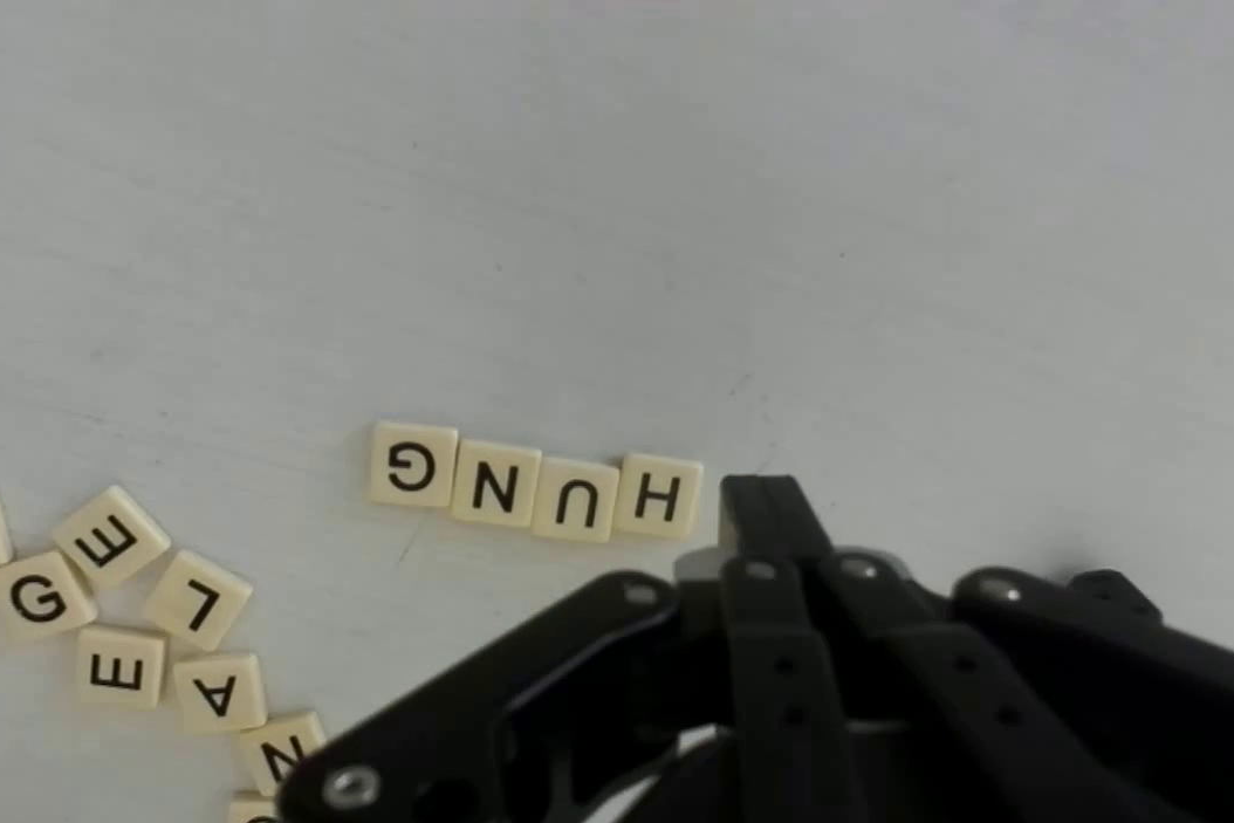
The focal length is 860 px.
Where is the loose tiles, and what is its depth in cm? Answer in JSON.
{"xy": [122, 667], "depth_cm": 20.2}
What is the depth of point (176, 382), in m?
0.190
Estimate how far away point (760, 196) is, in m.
0.190
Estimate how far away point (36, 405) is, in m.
0.188
